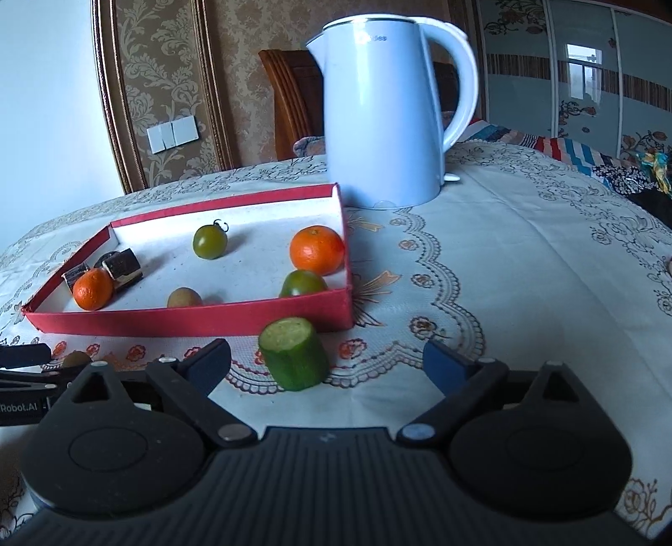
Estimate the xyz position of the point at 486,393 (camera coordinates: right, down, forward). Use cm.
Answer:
(4.1, 3.3, 6.8)

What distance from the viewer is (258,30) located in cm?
99.8

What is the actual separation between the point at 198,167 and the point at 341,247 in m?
0.965

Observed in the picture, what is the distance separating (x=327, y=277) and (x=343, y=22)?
11.22 inches

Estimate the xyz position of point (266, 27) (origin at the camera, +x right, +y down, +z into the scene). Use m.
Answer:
(-0.254, -1.001, 1.016)

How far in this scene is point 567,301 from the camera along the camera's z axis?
0.185 meters

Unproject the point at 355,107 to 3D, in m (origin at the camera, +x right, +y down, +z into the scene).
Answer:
(0.033, -0.179, 0.322)

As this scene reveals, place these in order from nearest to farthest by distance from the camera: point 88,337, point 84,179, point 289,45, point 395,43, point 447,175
point 88,337 < point 395,43 < point 447,175 < point 84,179 < point 289,45

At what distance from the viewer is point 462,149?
584mm

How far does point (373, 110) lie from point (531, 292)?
0.248 meters

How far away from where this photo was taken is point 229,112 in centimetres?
105.9

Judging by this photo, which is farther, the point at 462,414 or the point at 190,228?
the point at 190,228

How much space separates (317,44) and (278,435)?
39.9 cm

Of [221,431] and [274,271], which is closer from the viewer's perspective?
[221,431]

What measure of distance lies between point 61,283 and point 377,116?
1.343ft

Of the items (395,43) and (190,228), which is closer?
(395,43)

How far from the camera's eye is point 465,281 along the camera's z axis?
0.737 feet

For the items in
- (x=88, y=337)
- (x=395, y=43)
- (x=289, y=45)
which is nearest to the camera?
(x=88, y=337)

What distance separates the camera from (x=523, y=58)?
2.253m

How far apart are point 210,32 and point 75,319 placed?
113.3 centimetres

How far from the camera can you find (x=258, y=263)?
27.8 cm

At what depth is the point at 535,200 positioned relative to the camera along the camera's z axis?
340mm

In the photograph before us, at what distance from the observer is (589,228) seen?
0.267 meters
